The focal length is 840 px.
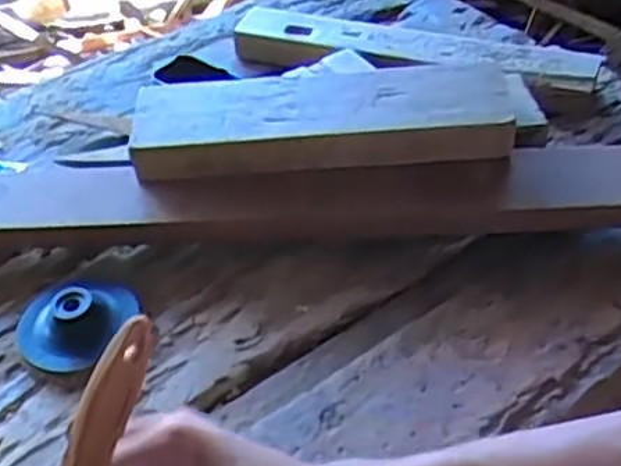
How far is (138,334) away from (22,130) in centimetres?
51.0

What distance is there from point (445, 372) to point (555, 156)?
0.192 m

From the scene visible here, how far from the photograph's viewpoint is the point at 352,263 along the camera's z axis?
640 mm

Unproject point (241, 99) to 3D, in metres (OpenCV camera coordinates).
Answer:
(-0.054, -0.105, 0.659)

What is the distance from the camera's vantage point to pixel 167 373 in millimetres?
574

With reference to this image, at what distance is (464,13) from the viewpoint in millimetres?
878

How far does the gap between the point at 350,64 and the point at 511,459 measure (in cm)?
39.9

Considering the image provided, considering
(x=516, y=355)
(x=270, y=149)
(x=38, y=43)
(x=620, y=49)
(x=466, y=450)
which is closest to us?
(x=466, y=450)

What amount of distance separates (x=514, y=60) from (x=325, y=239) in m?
0.262

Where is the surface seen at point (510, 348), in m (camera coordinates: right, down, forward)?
(0.134, 0.077, 0.575)

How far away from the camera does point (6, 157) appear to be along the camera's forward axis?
755mm

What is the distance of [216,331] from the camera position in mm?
597

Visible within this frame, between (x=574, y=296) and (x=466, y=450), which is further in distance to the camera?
(x=574, y=296)

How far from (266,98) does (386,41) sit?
0.651 feet

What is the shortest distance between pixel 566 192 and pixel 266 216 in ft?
0.712

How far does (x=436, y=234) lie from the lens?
629mm

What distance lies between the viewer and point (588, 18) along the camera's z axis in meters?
1.986

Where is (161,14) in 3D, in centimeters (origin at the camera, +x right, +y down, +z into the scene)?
(-42.1, -61.8, 237.0)

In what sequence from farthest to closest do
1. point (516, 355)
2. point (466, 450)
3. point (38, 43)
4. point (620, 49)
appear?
point (38, 43) → point (620, 49) → point (516, 355) → point (466, 450)

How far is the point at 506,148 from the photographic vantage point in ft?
2.078

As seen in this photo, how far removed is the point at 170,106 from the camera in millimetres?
660

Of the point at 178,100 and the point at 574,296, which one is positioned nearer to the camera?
the point at 574,296

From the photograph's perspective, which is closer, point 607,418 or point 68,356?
point 607,418
